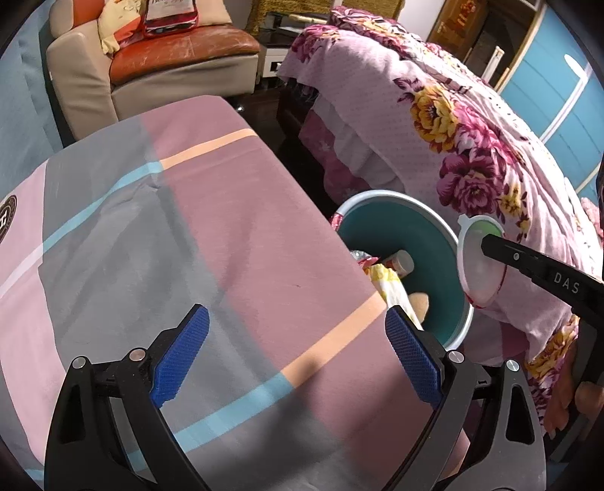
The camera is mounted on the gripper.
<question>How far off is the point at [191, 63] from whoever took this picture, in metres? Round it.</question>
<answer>roughly 0.63 metres</answer>
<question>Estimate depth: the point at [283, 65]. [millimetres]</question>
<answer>roughly 531 millimetres</answer>
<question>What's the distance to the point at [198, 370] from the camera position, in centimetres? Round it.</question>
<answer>roughly 12 centimetres</answer>
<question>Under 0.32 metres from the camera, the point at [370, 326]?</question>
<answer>yes</answer>
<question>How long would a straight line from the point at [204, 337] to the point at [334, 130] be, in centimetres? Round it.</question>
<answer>roughly 55 centimetres</answer>
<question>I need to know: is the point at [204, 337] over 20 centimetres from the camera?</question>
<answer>no</answer>
